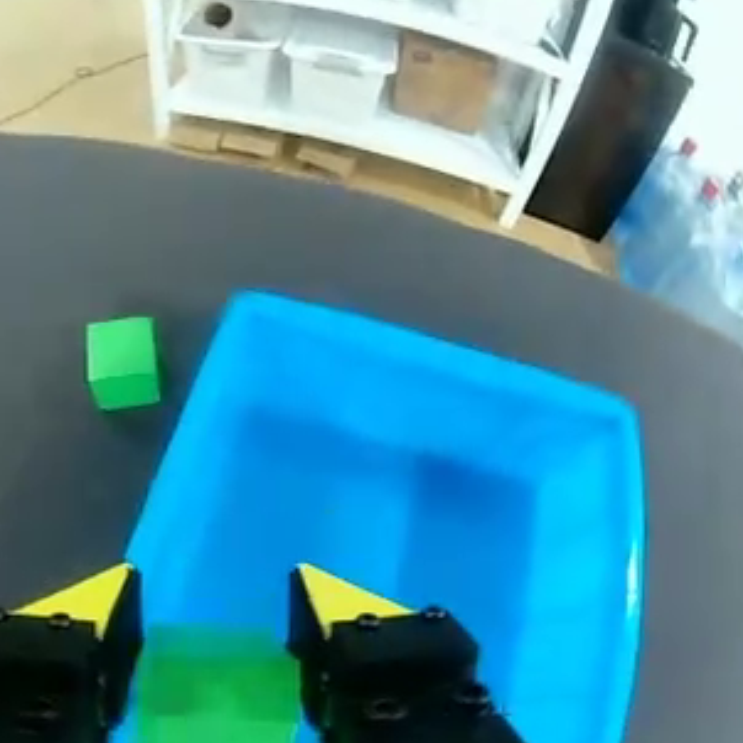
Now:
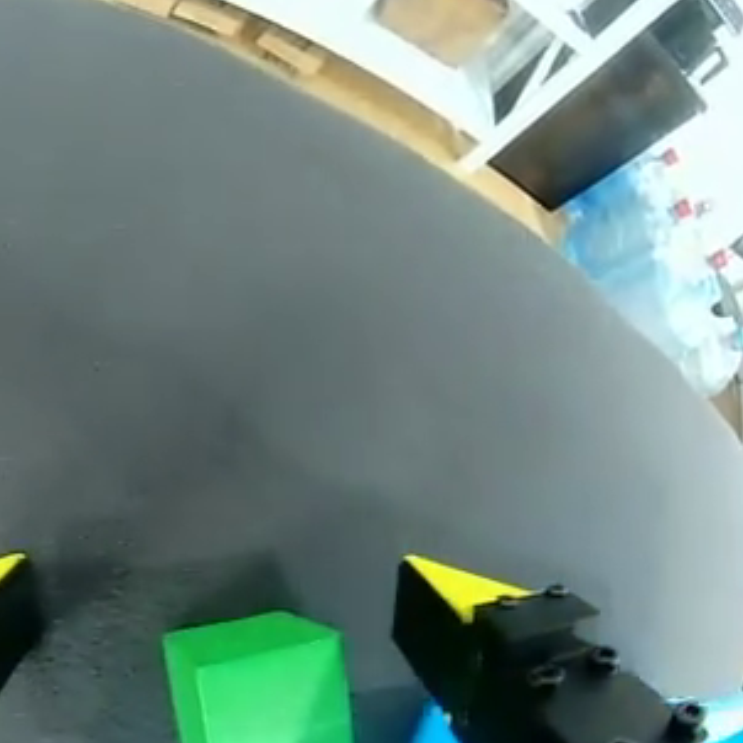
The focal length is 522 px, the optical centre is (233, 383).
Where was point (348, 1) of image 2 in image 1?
[359, 99]
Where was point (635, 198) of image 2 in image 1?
[666, 197]
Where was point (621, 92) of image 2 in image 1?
[620, 101]
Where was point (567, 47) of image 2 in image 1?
[552, 78]
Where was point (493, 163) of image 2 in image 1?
[529, 211]
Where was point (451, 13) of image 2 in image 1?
[451, 84]
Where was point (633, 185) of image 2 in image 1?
[661, 187]
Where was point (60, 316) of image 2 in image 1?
[70, 259]
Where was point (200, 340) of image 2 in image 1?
[126, 259]
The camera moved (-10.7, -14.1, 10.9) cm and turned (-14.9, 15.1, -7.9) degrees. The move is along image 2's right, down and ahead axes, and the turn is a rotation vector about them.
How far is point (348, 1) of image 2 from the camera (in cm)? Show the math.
Same point in image 1: (359, 99)
Lens distortion: too large to triangulate
Depth by eye ~ 92.9 cm
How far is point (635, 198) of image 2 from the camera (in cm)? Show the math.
Same point in image 1: (666, 197)
Lens distortion: too large to triangulate
Depth by eye ~ 105.0 cm
